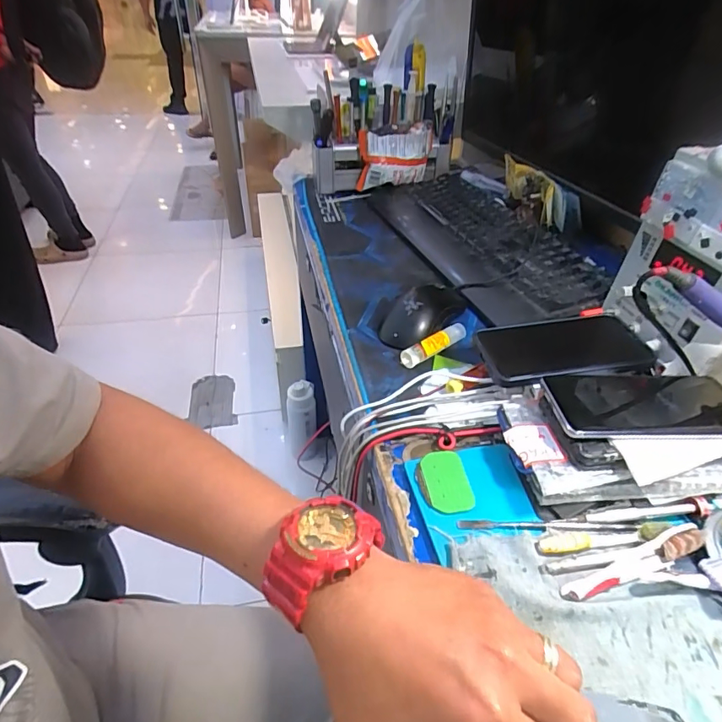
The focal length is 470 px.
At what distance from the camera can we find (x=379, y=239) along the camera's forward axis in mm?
777

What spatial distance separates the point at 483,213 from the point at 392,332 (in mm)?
335

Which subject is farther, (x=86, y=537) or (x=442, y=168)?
(x=442, y=168)

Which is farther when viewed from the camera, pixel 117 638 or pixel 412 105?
pixel 412 105

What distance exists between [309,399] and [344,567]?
42.28 inches

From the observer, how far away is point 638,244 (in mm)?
500

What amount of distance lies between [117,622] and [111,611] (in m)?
0.021

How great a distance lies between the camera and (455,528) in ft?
1.156

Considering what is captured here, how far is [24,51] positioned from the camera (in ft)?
6.141

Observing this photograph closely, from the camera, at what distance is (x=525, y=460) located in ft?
1.204

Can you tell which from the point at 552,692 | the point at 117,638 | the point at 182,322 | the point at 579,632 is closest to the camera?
the point at 552,692

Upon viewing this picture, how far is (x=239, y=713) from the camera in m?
0.433

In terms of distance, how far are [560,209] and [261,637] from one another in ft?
2.405

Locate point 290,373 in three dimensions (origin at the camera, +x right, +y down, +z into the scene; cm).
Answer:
(-20.7, 3.6, 137.4)

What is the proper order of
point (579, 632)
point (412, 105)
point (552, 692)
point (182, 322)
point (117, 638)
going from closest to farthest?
point (552, 692) → point (579, 632) → point (117, 638) → point (412, 105) → point (182, 322)

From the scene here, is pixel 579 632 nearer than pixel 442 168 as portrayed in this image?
Yes

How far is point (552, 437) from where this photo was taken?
1.247 feet

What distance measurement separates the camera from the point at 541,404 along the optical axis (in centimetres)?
40.6

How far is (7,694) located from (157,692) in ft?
0.616

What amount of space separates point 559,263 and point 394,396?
0.333m

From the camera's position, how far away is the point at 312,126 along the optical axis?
3.002ft

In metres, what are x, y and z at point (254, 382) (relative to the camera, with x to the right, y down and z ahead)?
(-0.496, 0.100, 2.172)

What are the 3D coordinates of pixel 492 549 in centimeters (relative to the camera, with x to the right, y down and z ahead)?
(9.5, 13.7, 33.8)
